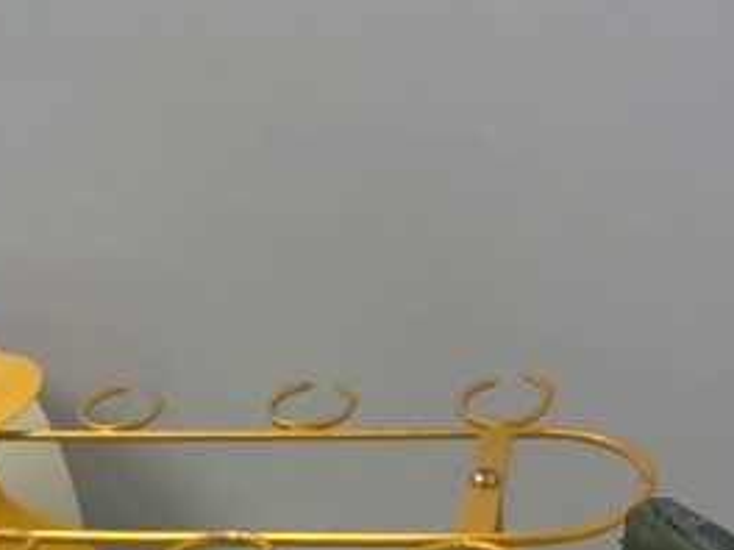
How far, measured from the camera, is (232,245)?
77.1 centimetres

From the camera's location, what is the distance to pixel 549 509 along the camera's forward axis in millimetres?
779

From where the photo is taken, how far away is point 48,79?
2.497 feet

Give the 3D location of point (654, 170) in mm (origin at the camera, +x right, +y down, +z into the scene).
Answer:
(171, -61, 663)

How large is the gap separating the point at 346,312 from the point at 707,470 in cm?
26.7

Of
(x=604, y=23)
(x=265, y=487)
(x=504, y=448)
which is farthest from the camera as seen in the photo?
(x=265, y=487)

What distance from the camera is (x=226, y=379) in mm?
816

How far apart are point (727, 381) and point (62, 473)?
45.0 cm

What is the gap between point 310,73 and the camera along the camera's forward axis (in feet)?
2.313

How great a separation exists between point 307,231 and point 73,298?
8.07 inches

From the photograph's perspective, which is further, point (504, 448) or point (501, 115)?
point (501, 115)

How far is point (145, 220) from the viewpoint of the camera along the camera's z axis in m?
0.783

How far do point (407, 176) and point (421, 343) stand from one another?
0.119m

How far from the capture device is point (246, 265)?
30.39 inches

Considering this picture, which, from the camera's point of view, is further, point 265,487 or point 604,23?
point 265,487

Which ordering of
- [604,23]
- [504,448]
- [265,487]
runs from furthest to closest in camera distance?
1. [265,487]
2. [604,23]
3. [504,448]

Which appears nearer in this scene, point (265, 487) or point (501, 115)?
point (501, 115)

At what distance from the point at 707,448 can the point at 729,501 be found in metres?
0.044

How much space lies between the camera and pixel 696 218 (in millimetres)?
667

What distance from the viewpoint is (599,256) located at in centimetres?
69.5

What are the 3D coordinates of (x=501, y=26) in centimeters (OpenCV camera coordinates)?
(7.8, -14.4, 65.8)

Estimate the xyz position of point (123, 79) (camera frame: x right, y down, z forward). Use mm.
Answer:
(-164, -130, 745)

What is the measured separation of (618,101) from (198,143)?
0.276 meters
